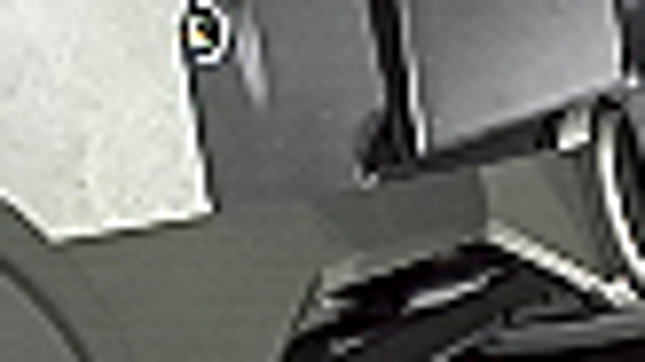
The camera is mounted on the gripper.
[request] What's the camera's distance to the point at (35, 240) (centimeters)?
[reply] 15.1 centimeters.
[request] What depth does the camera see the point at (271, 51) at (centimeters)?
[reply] 64.8 centimeters.
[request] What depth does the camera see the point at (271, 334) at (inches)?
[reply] 7.5 inches.
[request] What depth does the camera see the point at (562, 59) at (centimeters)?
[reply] 48.2 centimeters.
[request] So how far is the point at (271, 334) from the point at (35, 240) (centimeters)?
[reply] 6.4 centimeters.
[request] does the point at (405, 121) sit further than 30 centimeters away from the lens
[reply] Yes.
